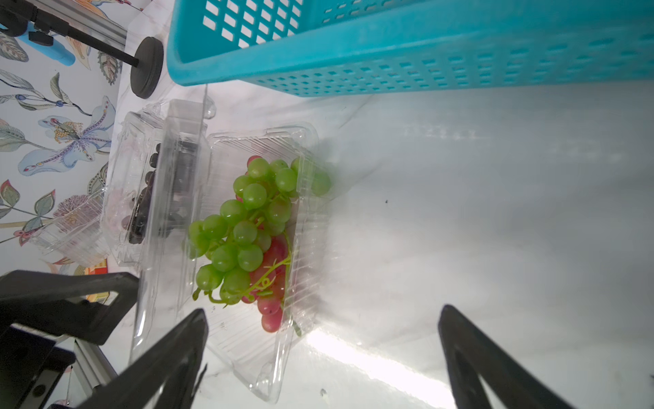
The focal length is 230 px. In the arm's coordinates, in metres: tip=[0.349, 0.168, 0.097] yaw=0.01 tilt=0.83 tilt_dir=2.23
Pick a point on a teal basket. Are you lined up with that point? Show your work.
Teal basket: pixel (300, 47)
Spot straight below the gripper: (386, 289)
Offset right in the picture ≈ 0.004 m
Offset up in the picture ≈ 0.105 m
Picture right, in the arm's axes = (cos(yaw), sin(yaw)) = (cos(0.01), sin(0.01)) = (1.000, 0.010)
Picture up, in the arm's axes = (-sin(yaw), cos(yaw)) = (-0.010, 1.000)
Move = offset right × picture right + offset up × picture up = 0.004 × (1.000, 0.010) + 0.105 × (-0.010, 1.000) = (0.003, 0.105) m
Goal = tip + move = (0.349, 0.168) + (0.003, 0.105) = (0.352, 0.273) m
Distance to move = √(0.003² + 0.105²) = 0.105 m
Lined up (within 0.02 m)? 0.105 ≥ 0.02, so no
